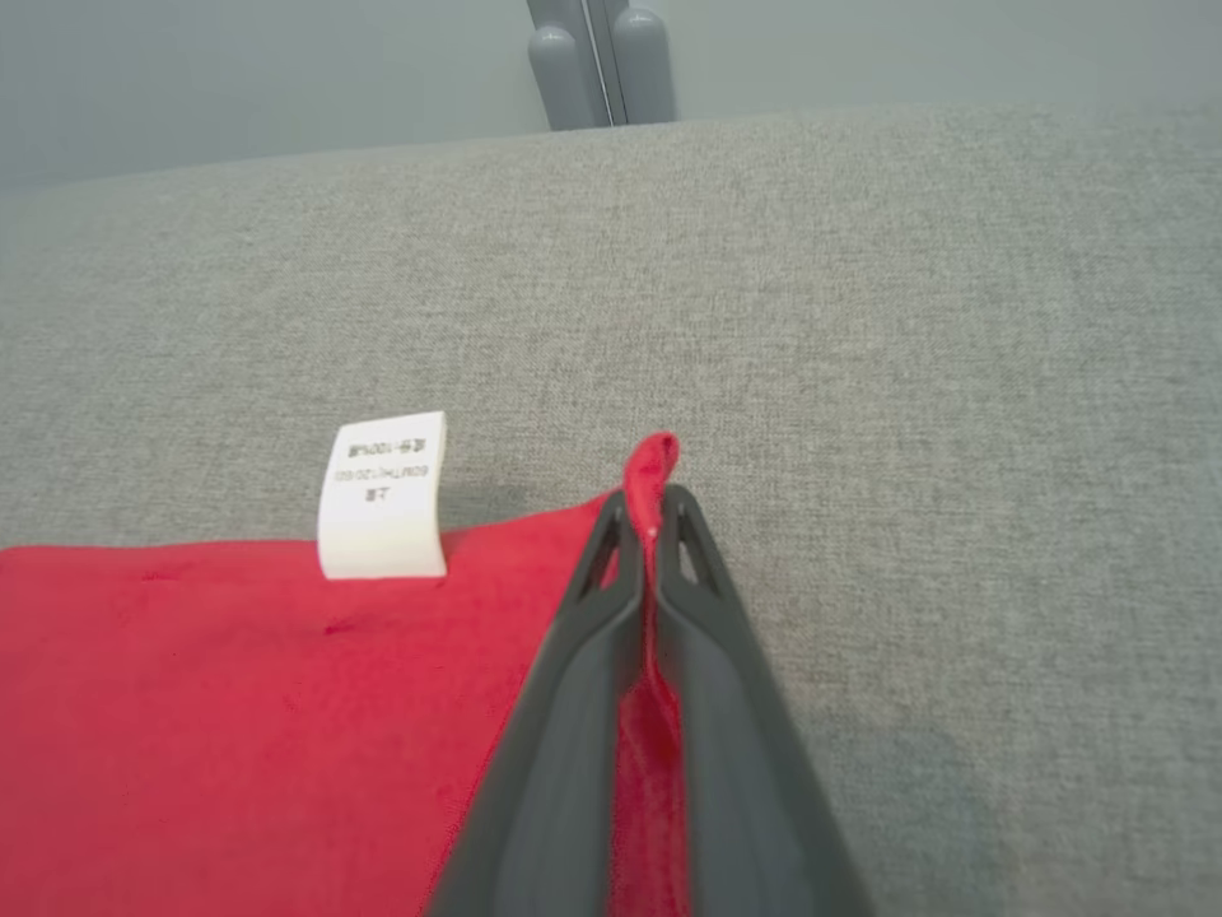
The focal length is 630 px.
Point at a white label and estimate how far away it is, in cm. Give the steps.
Position in the image: (382, 497)
Edge pixels: (381, 419), (381, 577)
Span in the image = 577 - 419 = 158 px
True span ~ 3.2 cm
Depth = focal length * true span / span in the image = 630 * 3.2 / 158 = 12.8 cm
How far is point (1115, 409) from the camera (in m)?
0.141
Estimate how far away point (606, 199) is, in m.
0.203
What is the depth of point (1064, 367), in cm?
14.8
